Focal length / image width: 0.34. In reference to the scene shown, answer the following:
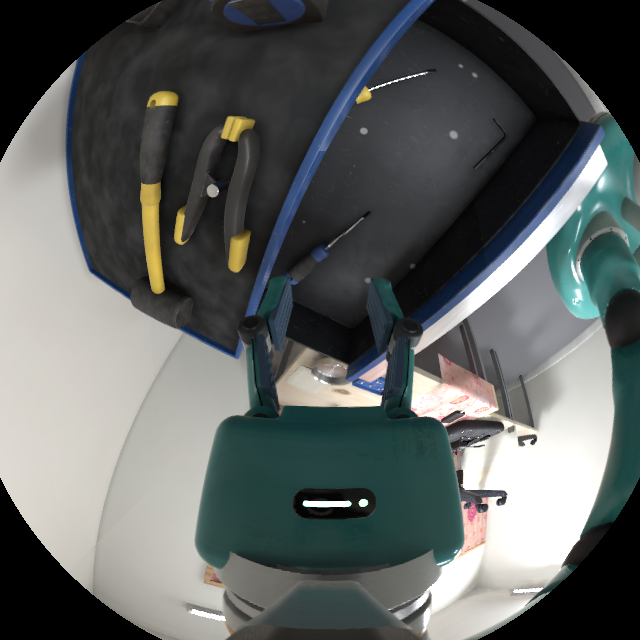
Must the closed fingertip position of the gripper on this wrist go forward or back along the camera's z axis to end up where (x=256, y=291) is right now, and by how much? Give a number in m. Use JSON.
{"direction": "forward", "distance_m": 0.111}

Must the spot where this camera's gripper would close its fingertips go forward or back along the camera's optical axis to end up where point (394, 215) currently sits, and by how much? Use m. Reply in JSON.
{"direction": "forward", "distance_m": 0.168}

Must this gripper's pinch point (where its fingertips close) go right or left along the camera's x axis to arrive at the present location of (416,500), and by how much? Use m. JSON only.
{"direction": "right", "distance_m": 0.017}

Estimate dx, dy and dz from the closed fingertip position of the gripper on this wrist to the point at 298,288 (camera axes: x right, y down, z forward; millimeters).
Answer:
(-53, -57, 321)

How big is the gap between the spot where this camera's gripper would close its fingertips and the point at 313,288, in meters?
0.32

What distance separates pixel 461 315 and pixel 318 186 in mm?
290

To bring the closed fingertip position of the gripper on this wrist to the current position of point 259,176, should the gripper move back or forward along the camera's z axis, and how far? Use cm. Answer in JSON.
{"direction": "forward", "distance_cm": 2.0}

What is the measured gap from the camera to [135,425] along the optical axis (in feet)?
2.38

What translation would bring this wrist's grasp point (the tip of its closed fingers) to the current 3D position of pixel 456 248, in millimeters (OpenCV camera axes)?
(194, -94, 124)

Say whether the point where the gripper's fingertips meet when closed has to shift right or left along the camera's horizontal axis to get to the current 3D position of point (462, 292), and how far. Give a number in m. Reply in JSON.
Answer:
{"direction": "right", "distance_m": 0.175}

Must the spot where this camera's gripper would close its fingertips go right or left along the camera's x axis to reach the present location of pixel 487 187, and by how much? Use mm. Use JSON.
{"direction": "right", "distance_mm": 251}

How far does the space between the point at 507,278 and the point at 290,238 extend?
35.6 centimetres

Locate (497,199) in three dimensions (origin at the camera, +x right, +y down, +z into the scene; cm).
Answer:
(24.5, -16.6, 19.1)

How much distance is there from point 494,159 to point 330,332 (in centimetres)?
46.9

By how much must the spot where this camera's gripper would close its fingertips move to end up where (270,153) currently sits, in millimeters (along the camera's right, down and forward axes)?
(-48, -129, 4)

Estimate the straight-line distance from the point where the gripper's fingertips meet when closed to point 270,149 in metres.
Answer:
0.14

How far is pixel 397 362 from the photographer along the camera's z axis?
3.35 inches

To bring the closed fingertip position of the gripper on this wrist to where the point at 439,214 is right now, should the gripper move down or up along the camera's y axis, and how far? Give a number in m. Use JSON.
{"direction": "up", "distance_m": 0.159}

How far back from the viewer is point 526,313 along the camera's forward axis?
117.2 centimetres

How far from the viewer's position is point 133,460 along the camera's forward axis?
0.61m
